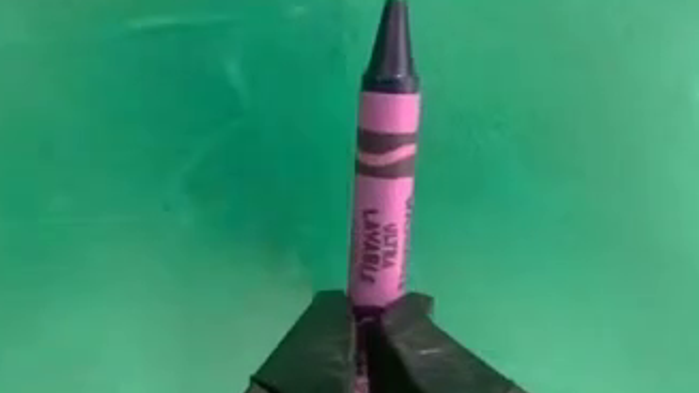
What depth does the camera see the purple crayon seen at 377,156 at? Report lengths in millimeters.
96 mm from the camera.
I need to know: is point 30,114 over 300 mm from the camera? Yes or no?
No
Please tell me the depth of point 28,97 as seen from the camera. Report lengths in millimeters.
Around 111 mm.
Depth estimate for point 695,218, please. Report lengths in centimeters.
I'd estimate 13.7 cm.
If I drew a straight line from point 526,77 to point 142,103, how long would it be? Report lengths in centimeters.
They're about 6.7 cm apart.
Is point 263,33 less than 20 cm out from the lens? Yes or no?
Yes
